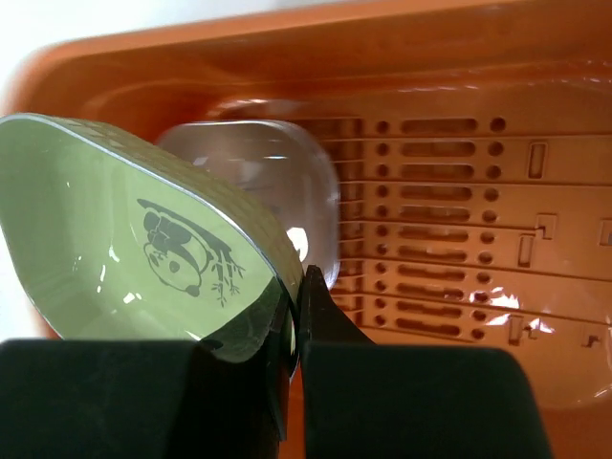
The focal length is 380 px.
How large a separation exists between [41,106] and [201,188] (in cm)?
13.4

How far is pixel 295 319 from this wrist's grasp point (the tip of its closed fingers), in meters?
0.049

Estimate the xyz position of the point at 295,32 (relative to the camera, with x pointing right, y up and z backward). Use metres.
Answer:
(-0.007, 0.075, -0.144)

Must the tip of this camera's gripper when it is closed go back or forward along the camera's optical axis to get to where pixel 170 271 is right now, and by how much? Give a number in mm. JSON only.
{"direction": "forward", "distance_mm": 40}

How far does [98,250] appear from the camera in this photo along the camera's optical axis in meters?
0.196

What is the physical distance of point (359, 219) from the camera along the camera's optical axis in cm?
30.2

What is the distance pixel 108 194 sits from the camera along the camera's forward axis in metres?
0.179

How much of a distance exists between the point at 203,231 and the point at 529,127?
0.218 metres

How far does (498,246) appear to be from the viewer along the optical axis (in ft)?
0.893

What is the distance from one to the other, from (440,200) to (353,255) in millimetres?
83

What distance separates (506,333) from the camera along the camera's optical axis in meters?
0.286

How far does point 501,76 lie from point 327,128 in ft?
0.404

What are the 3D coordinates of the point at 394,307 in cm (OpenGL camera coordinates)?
(6.7, -6.7, -31.4)

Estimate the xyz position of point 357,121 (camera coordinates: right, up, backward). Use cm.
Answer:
(3.2, 7.9, -28.1)

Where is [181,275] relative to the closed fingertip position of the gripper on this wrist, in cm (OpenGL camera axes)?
(-6.1, -0.5, -3.8)

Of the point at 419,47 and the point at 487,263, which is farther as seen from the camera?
the point at 487,263

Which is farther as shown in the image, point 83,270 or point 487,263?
point 487,263

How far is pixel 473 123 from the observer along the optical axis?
25.7cm

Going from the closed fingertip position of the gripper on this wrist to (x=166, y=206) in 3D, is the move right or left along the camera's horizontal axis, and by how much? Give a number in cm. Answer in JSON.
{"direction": "left", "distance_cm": 6.1}

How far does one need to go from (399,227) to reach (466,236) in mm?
50

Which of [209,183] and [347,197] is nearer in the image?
[209,183]

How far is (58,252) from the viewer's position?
0.188m

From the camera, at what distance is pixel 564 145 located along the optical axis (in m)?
0.241

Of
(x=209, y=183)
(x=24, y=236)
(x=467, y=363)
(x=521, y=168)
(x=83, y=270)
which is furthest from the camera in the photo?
(x=521, y=168)

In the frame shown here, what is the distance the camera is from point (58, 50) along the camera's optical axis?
17.1cm

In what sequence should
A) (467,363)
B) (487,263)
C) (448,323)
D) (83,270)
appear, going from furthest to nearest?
(448,323) → (487,263) → (83,270) → (467,363)

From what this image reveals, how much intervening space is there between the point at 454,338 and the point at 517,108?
179mm
